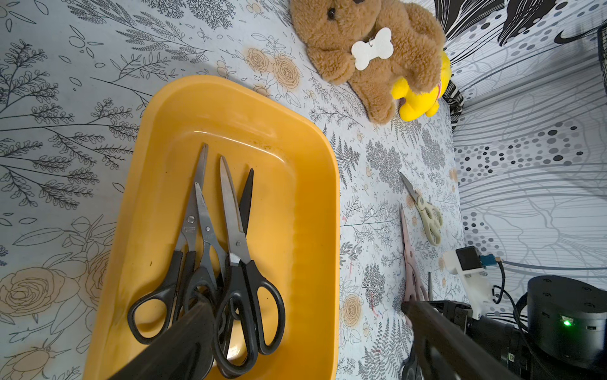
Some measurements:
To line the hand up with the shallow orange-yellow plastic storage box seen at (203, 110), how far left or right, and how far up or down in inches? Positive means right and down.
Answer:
[-3.4, -2.5]
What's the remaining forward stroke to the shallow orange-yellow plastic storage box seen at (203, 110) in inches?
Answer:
4.9
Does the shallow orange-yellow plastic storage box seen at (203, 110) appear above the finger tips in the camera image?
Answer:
yes
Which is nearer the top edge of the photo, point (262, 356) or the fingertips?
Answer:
the fingertips
